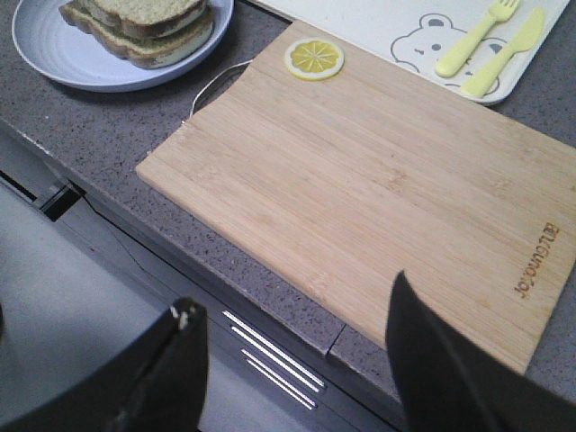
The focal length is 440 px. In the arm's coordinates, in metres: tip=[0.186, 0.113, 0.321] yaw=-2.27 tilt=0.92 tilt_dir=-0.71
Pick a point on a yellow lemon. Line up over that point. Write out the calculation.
Yellow lemon: pixel (312, 58)
Going straight down, the gripper lands at: (296, 420)
Offset right in the image ≈ 0.025 m
Offset up in the image ≈ 0.317 m
Image right, in the arm's axes = (cos(yaw), sin(yaw)) = (cos(-2.27), sin(-2.27)) = (-0.644, -0.765)
Image up, in the arm's axes = (-sin(yaw), cos(yaw)) = (0.765, -0.644)
Move = offset right × image right + offset up × image up = 0.025 × (-0.644, -0.765) + 0.317 × (0.765, -0.644) = (0.226, -0.223) m
Target = tip + move = (0.186, 0.113) + (0.226, -0.223) = (0.412, -0.110) m
Distance to move = √(0.226² + (-0.223)²) = 0.317 m
Already lined up (within 0.02 m)? 0.317 ≥ 0.02, so no
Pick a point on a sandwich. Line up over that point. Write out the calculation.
Sandwich: pixel (153, 33)
Going straight down, the gripper lands at: (296, 420)
Offset right in the image ≈ -0.127 m
Offset up in the image ≈ 0.332 m
Image right, in the arm's axes = (cos(yaw), sin(yaw)) = (cos(-2.27), sin(-2.27)) = (-0.644, -0.765)
Image up, in the arm's axes = (-sin(yaw), cos(yaw)) = (0.765, -0.644)
Move = offset right × image right + offset up × image up = -0.127 × (-0.644, -0.765) + 0.332 × (0.765, -0.644) = (0.336, -0.117) m
Target = tip + move = (0.186, 0.113) + (0.336, -0.117) = (0.522, -0.004) m
Distance to move = √(0.336² + (-0.117)²) = 0.356 m
Already lined up (within 0.02 m)? 0.356 ≥ 0.02, so no
